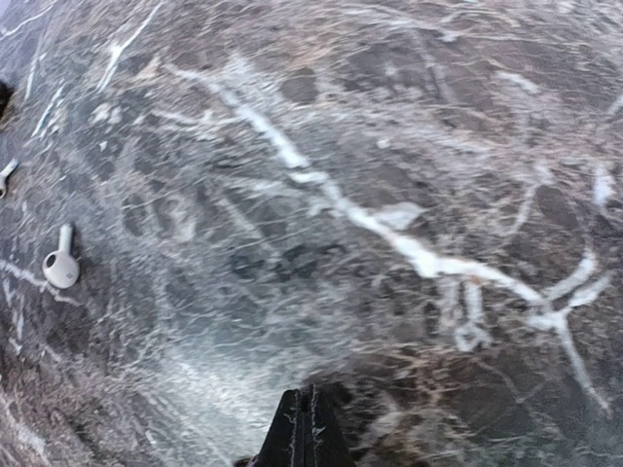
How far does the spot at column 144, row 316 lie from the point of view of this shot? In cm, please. 11.9cm
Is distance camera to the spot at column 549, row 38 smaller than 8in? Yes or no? Yes
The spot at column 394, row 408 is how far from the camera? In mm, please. 90mm
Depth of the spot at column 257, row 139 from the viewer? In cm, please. 11.6cm
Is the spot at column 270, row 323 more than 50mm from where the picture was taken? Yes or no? Yes
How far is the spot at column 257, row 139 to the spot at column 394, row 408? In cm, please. 10.1cm
